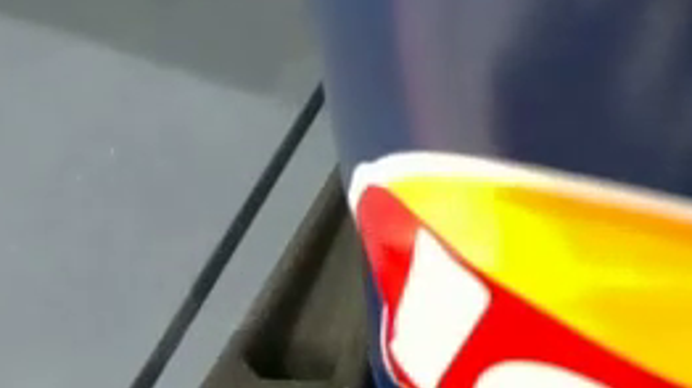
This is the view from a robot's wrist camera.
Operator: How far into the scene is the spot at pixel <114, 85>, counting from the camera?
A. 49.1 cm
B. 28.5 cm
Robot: B
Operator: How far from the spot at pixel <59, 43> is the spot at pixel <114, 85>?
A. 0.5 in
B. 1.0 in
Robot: B
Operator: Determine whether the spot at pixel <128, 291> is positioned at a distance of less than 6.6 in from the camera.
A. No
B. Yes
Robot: A
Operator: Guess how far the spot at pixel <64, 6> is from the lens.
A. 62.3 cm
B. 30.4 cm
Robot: B
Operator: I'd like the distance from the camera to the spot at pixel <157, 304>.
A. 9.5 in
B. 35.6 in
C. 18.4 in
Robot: A
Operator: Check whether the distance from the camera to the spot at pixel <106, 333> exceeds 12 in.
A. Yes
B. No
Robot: B
